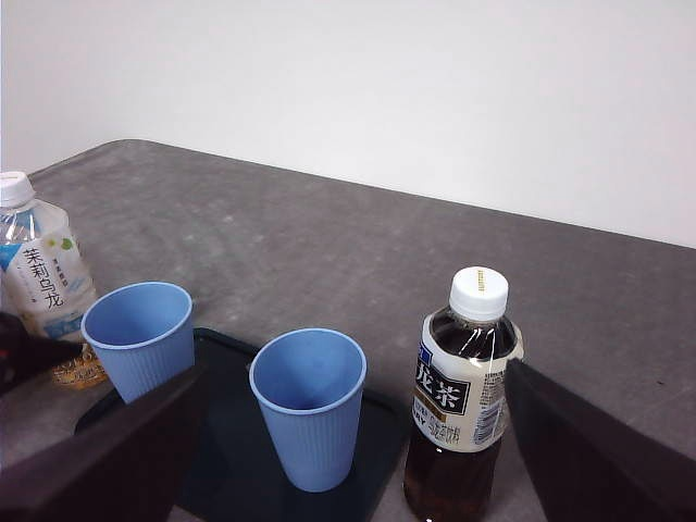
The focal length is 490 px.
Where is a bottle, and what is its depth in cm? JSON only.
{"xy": [47, 280], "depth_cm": 40.1}
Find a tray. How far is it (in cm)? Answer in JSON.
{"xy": [235, 481], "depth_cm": 39.2}
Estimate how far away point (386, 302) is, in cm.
57.8
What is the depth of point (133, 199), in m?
0.797
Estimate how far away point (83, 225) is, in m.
0.727
